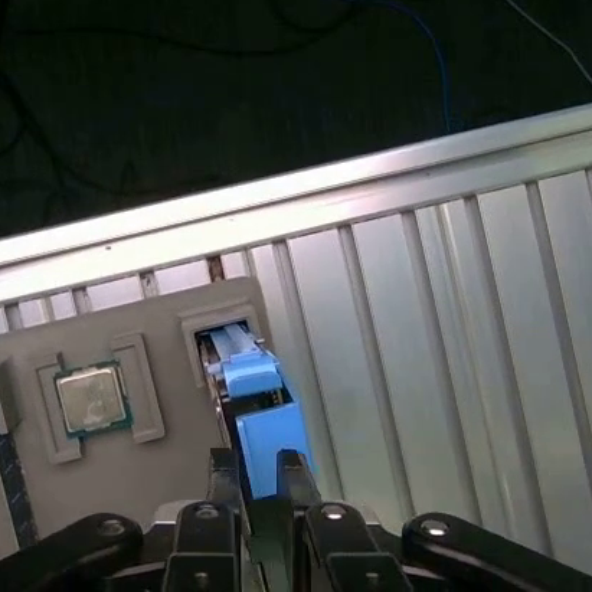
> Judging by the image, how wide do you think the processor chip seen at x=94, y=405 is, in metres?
0.034 meters
